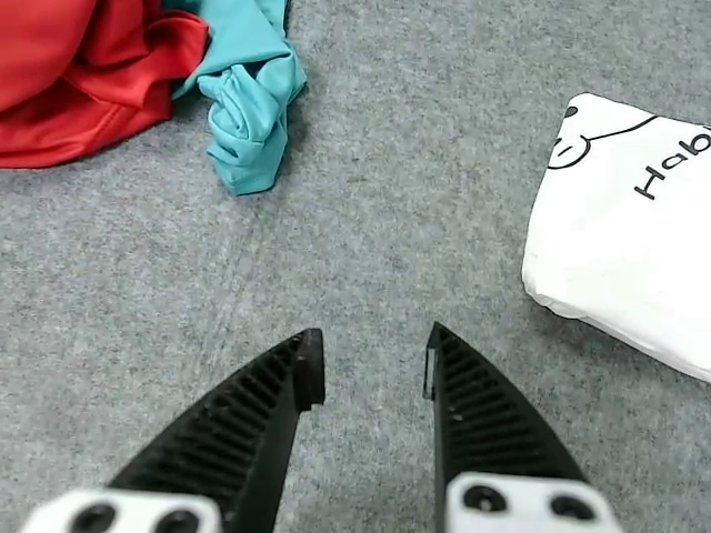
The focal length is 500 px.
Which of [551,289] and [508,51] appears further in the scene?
[508,51]

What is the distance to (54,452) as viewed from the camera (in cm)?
27.0

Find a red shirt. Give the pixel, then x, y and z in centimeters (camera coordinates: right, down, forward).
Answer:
(78, 72), at (-15.4, -11.0, 29.6)

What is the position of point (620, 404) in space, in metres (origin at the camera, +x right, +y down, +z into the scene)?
(0.159, 0.082, 0.289)

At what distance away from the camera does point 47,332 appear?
0.28m

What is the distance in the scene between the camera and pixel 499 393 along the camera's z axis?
4.10 inches

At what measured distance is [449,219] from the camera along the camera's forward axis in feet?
1.03

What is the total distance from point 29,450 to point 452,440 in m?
0.27

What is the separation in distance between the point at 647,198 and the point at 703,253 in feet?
0.14

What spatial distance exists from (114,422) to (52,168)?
0.16 m

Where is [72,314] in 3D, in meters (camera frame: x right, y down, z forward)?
(-0.153, 0.031, 0.289)

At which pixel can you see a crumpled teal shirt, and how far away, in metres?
[247,100], 0.283 metres

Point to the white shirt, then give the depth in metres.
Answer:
(628, 250), 0.291 metres

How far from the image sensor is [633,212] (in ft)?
0.97

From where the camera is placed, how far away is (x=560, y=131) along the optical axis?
32.8 centimetres

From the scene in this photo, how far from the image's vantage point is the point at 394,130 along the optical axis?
12.90 inches

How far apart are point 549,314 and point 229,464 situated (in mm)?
258

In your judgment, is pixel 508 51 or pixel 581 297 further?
pixel 508 51

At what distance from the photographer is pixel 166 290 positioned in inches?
11.59

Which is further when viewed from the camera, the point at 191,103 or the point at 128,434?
the point at 191,103
